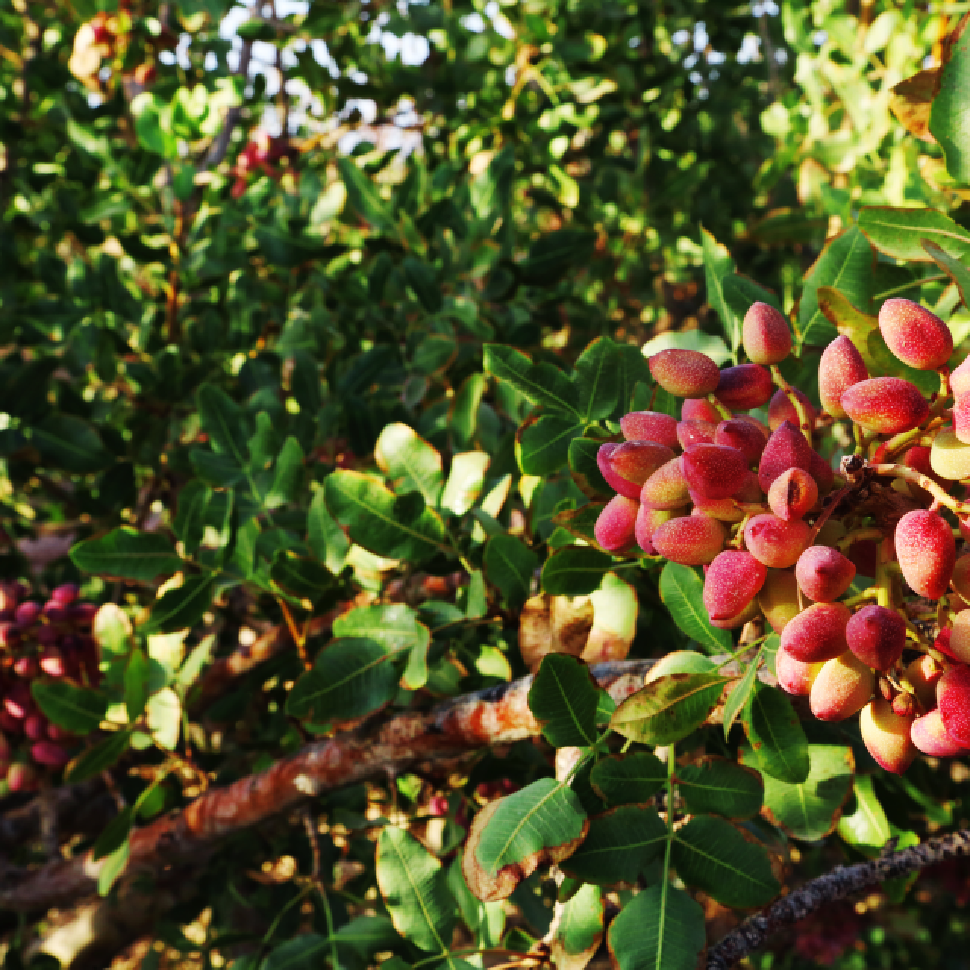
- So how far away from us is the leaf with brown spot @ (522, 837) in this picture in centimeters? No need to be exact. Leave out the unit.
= 36
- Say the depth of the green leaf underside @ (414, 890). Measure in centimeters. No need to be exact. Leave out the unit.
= 43
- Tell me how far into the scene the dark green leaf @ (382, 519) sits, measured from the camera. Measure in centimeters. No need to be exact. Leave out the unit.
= 44
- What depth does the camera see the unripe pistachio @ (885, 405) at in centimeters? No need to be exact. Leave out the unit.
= 31
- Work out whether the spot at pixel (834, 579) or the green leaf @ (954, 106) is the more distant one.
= green leaf @ (954, 106)
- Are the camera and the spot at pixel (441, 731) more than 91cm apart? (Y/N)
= N.
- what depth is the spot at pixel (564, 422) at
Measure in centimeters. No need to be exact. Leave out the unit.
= 41
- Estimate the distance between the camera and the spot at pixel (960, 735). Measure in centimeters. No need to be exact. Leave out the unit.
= 30
